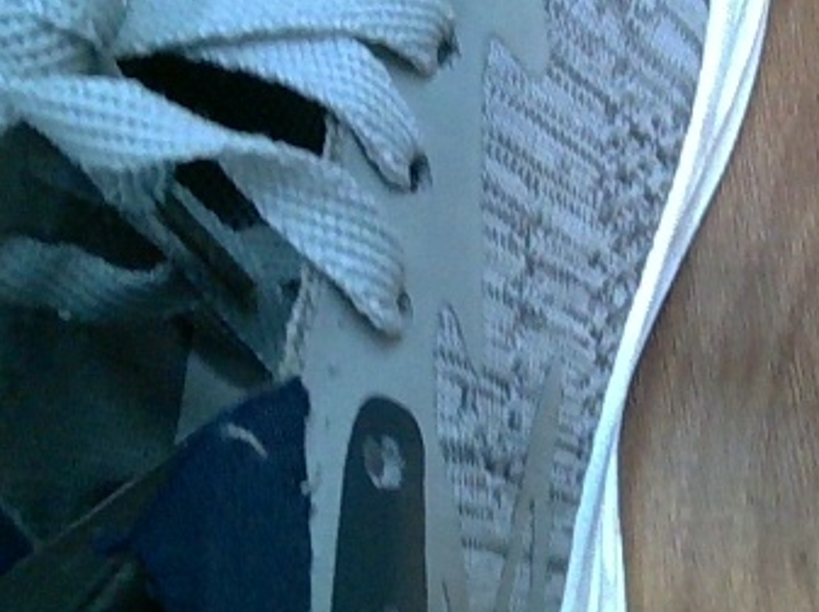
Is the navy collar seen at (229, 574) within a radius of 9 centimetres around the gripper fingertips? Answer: yes
